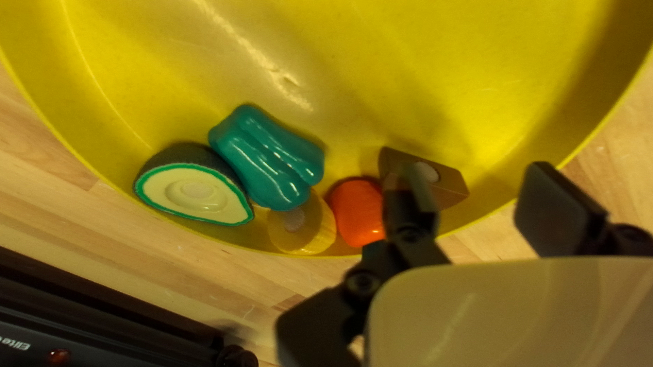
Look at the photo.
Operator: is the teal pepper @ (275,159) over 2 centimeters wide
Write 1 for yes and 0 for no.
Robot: 1
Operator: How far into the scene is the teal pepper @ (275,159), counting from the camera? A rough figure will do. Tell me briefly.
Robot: The z-distance from the camera to the teal pepper @ (275,159) is 18 centimeters.
